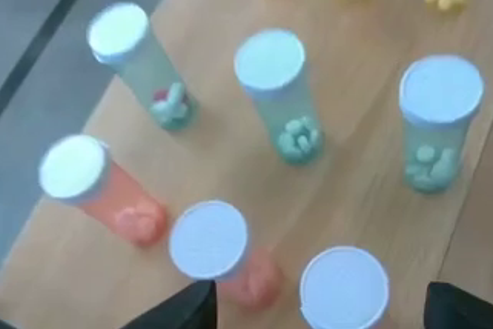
I'm aiming for the pink bottle at (86, 182): left or right from here? -> left
Distance from the jaw tips to the white cap at (346, 279) along the approach axis? -> approximately 0.035 m
Is the white cap at (346, 279) within 0.03 m of the gripper's line of approach? Yes or no? -> yes
How far up or down in the gripper frame must the TCP shift to be aligned with the pink bottle at (86, 182)? -> 0.007 m up
